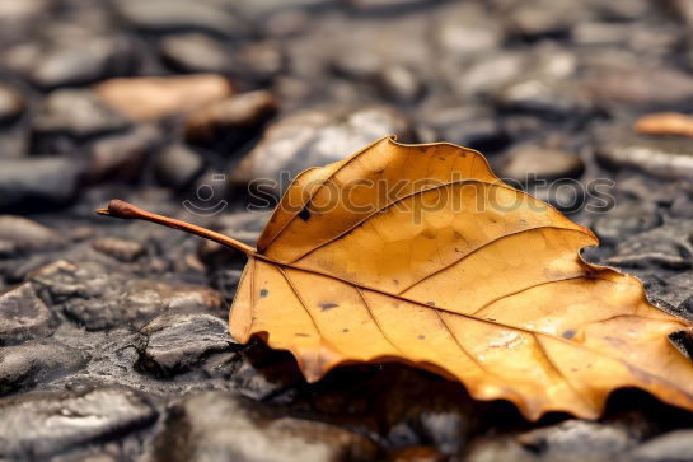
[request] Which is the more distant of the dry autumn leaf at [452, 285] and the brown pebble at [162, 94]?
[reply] The brown pebble
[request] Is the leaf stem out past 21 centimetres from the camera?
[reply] No
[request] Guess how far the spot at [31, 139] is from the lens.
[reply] 20.3 centimetres
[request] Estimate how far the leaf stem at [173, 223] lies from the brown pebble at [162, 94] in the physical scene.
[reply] 7.2 centimetres
